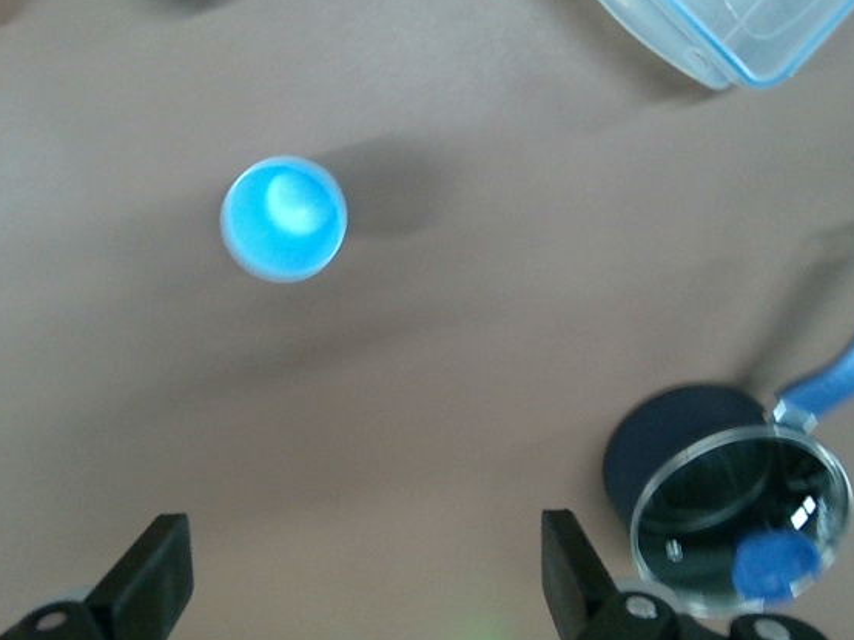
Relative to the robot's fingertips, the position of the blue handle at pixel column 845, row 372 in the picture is higher.
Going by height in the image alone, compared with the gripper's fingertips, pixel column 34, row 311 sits higher.
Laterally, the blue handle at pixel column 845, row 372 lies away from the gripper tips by 315 mm to the right.
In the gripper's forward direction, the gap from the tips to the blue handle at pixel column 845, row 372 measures 240 mm.
